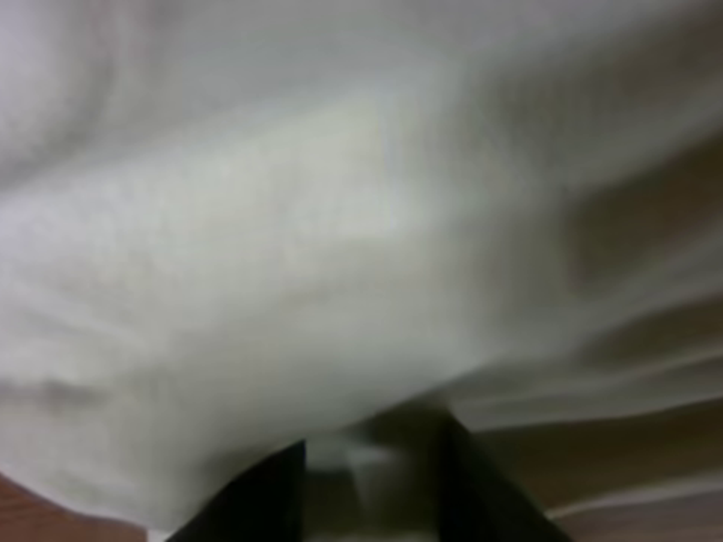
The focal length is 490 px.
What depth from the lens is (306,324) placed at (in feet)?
0.261

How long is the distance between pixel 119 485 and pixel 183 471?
0.045ft

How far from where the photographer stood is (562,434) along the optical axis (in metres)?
0.096

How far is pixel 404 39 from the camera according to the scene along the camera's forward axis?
6.0 centimetres

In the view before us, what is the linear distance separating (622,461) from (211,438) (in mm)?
84

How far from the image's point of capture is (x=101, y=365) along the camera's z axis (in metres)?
0.084

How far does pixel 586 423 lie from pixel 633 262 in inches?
1.39

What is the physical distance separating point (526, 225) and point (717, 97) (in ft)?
0.101

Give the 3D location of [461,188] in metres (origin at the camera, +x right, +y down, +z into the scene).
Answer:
(0.015, -0.012, 0.072)

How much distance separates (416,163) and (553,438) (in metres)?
0.064

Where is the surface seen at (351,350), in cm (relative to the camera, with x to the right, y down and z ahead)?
(-0.2, 1.3, 8.2)

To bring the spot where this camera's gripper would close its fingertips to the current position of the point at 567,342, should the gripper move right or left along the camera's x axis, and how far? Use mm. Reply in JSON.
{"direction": "right", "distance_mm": 34}

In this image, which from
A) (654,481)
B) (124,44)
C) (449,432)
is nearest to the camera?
(124,44)

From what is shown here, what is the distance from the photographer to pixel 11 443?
9.2 centimetres

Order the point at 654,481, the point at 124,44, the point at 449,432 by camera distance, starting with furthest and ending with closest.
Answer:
the point at 654,481, the point at 449,432, the point at 124,44

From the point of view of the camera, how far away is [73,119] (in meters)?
0.065

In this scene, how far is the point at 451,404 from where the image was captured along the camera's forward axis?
0.292 feet

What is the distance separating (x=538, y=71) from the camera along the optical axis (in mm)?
63

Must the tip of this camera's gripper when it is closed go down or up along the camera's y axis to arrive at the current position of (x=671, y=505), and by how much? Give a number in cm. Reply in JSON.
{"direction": "down", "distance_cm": 2.1}

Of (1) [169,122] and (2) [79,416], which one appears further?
(2) [79,416]

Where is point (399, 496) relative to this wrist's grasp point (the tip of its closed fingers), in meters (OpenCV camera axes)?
(0.006, 0.013, 0.005)

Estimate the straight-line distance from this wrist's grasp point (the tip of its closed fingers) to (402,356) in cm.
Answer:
2.4

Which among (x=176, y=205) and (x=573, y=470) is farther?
(x=573, y=470)

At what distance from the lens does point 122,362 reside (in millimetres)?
83

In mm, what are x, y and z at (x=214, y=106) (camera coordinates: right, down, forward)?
(-19, -22, 64)

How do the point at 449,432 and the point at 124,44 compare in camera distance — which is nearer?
the point at 124,44
